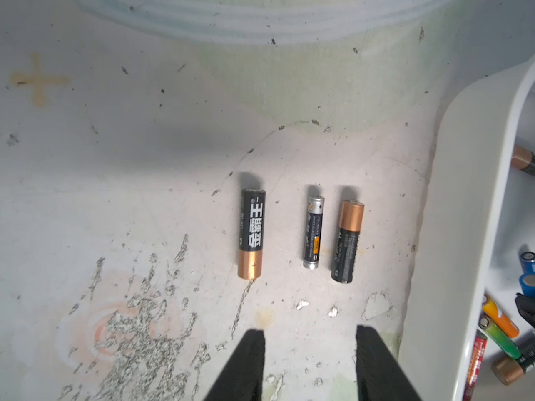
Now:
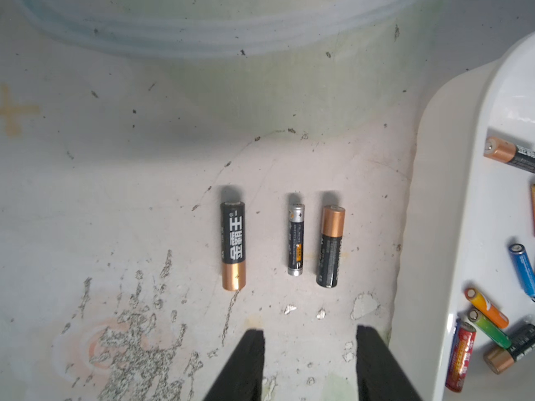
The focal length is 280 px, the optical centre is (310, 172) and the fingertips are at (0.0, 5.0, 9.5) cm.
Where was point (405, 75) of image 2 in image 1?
[428, 76]
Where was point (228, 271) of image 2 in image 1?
[245, 259]
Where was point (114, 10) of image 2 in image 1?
out of view
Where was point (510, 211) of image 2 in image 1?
[522, 218]
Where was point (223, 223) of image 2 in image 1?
[244, 209]
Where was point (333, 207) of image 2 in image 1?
[352, 201]
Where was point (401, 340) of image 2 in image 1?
[415, 344]
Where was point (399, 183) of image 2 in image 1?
[416, 182]
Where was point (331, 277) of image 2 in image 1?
[347, 272]
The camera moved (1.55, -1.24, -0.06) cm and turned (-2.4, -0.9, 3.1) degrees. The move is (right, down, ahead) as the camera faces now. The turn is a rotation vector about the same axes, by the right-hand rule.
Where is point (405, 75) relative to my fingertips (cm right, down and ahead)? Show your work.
Same point in image 1: (428, 76)
Lens distortion: small
With the camera's turn undone = (428, 76) rotated by (2.4, 0.9, -3.1) degrees = (429, 55)
Parallax in x = 429 - 405 = 24 px
Pixels from centre = 429 - 310 = 119 px
Depth = (focal length · move right - pixels from centre · move ahead) / parallax = (280 · 1.55 - 119 · (-0.06)) / 24 = (434 - (-7.14)) / 24 = 441.14 / 24 = 18.4 cm
Right of the camera ≈ 6.3 cm
Down from the camera ≈ -6.0 cm
From the fingertips = (right, down, depth) - fingertips = (6.3, -6.0, 18.4) - (0.0, 5.0, 9.5) = (6.3, -11.0, 8.9) cm
Would the fingertips close on that exact spot? no
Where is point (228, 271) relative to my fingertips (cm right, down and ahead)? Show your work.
Same point in image 1: (245, 259)
Lens distortion: small
With the camera's turn undone = (245, 259) rotated by (2.4, 0.9, -3.1) degrees = (255, 249)
Parallax in x = 255 - 228 = 27 px
Pixels from centre = 255 - 310 = -55 px
Depth = (focal length · move right - pixels from centre · move ahead) / parallax = (280 · 1.55 - (-55) · (-0.06)) / 27 = (434 - 3.3) / 27 = 430.7 / 27 = 16.0 cm
Right of the camera ≈ -4.7 cm
Down from the camera ≈ 5.3 cm
From the fingertips = (right, down, depth) - fingertips = (-4.7, 5.3, 16.0) - (0.0, 5.0, 9.5) = (-4.7, 0.3, 6.5) cm
Would the fingertips close on that exact spot? no
